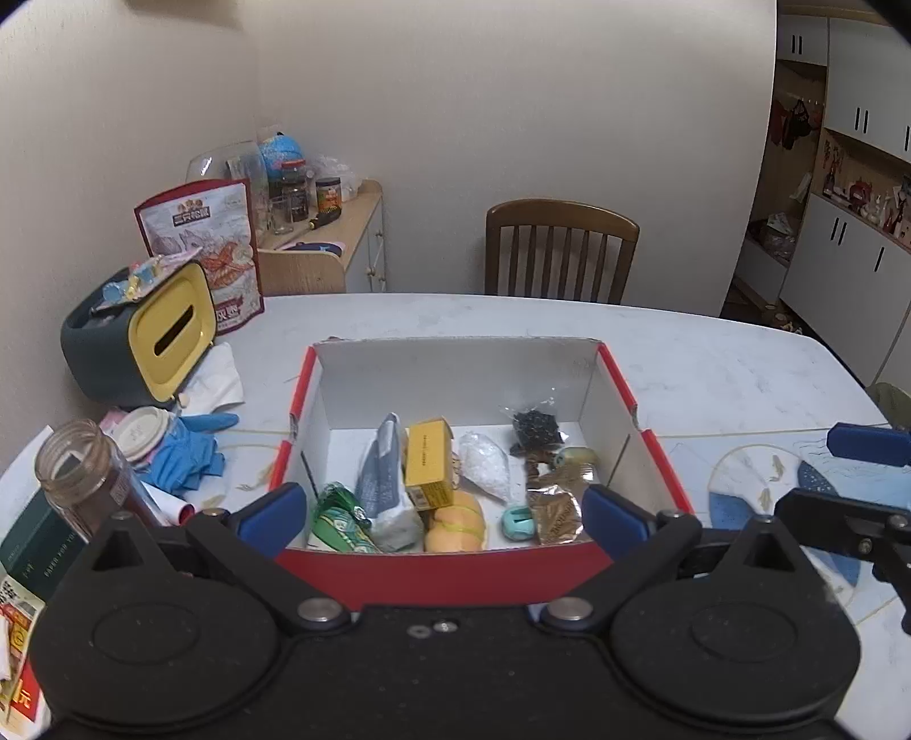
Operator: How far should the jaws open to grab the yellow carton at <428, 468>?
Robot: The yellow carton at <428, 468> is approximately 3.5cm in width.
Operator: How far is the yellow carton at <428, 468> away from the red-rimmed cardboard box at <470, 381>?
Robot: The vector from the yellow carton at <428, 468> to the red-rimmed cardboard box at <470, 381> has a length of 12.6cm.
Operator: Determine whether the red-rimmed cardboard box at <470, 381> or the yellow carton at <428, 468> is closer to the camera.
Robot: In the depth comparison of the red-rimmed cardboard box at <470, 381> and the yellow carton at <428, 468>, the closer one is the yellow carton.
